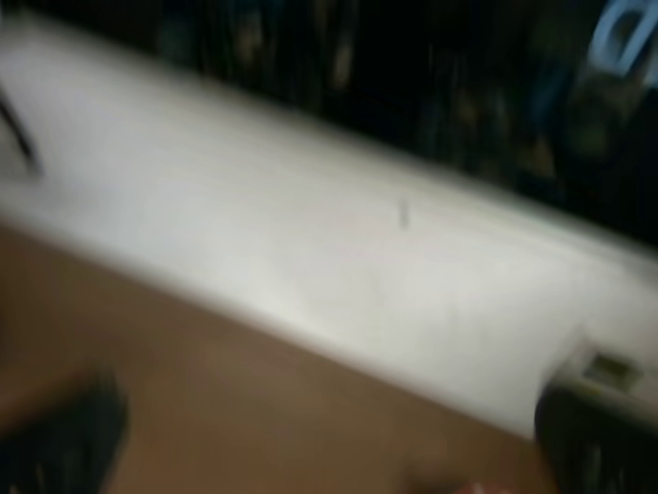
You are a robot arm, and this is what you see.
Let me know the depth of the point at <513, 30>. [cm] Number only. 54.6
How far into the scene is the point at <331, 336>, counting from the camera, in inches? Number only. 28.3
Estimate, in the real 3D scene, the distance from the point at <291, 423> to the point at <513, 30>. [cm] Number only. 60.4
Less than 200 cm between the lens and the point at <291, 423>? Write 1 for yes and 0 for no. 1
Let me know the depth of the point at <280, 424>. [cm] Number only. 63.8
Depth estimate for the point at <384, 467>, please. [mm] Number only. 628
